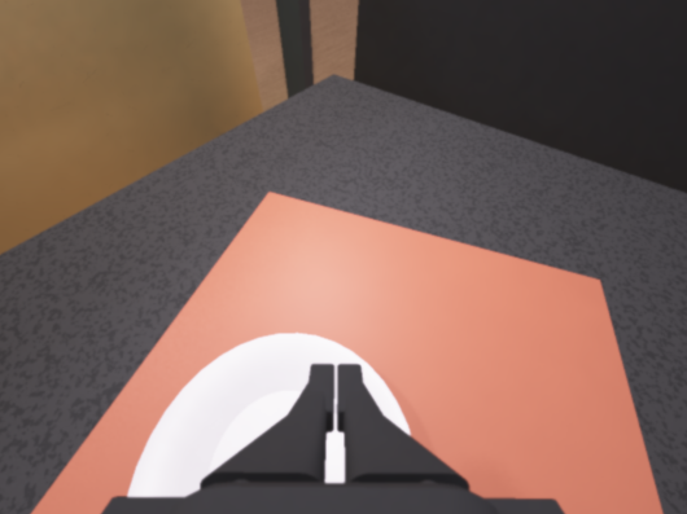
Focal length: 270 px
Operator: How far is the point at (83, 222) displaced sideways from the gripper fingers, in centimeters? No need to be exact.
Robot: left by 24
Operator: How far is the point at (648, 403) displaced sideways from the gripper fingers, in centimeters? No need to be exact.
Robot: right by 20
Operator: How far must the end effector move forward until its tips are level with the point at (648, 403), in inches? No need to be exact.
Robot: 2
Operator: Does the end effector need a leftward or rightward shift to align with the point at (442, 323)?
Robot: right
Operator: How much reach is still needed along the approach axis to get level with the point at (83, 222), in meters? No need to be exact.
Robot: 0.16
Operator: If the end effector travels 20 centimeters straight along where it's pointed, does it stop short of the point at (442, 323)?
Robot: no
